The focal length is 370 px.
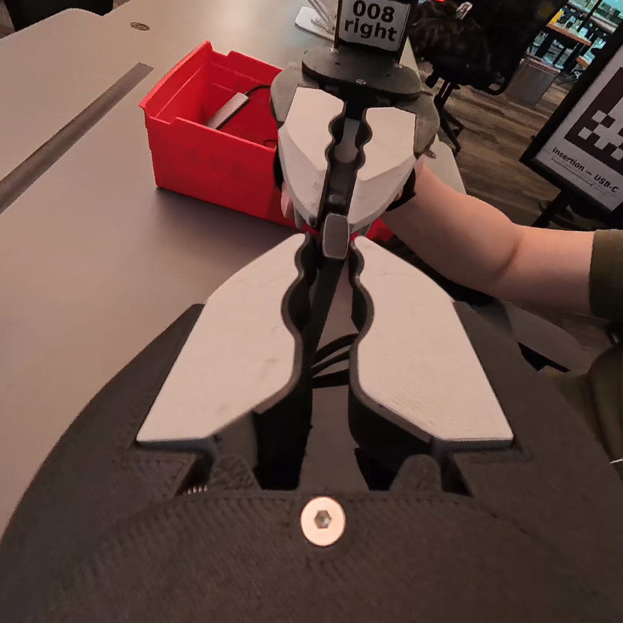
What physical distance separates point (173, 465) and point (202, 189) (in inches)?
15.80

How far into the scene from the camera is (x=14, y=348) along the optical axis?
296 millimetres

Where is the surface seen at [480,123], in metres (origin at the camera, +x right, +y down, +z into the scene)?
(1.448, -1.612, 2.872)

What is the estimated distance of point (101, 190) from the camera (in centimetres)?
40.2

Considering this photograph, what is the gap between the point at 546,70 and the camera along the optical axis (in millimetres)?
3260

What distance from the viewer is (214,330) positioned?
8.9 cm

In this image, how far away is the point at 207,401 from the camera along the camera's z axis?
0.07m

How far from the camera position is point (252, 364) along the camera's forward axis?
0.265ft

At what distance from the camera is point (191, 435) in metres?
0.07

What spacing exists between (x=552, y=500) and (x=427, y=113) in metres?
0.19

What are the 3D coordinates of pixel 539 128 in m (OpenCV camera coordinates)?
(2.223, -1.786, 3.242)

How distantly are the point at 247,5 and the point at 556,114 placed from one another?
878 mm

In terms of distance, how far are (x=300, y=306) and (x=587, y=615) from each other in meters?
0.07

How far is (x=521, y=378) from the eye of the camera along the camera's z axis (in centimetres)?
7.4

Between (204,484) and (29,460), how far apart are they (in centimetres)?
26.2

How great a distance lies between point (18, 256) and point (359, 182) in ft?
1.09

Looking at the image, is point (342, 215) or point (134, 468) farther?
point (342, 215)

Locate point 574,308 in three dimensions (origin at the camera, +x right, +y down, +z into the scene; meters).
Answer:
(0.313, -0.006, 0.420)

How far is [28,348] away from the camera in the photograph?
0.30 m
